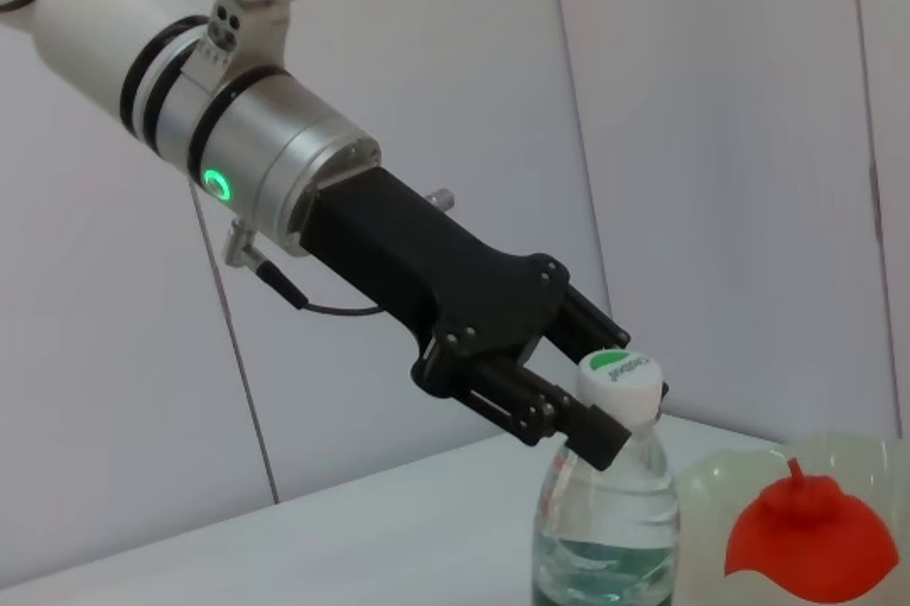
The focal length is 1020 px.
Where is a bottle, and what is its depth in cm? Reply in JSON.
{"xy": [605, 537], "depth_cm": 39.0}
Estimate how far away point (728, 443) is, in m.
0.84
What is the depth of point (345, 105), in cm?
88.7
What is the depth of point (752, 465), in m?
0.62
